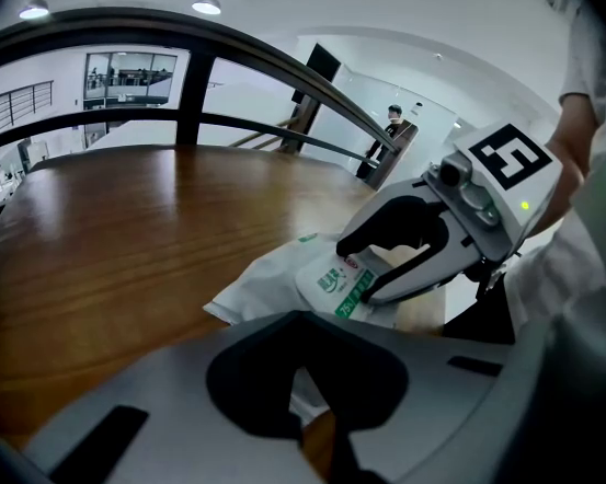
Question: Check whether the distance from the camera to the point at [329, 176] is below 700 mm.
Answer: yes

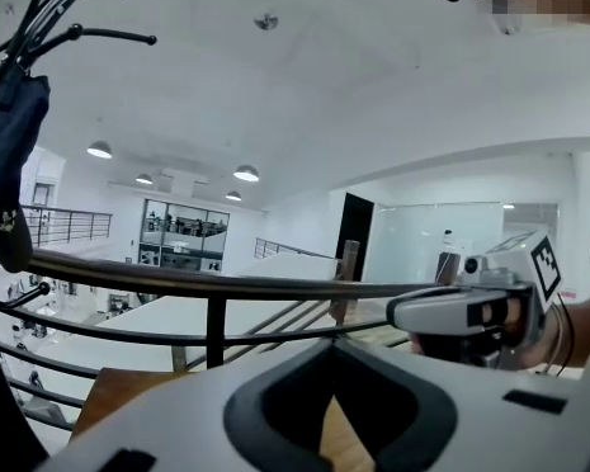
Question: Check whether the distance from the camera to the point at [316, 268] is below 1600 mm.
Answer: no

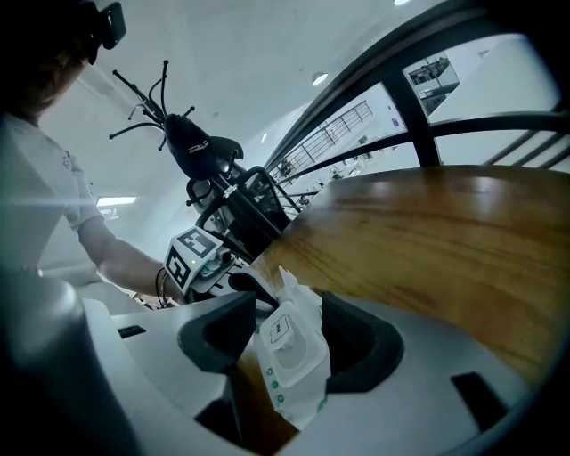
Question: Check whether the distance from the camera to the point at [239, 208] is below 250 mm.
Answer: no

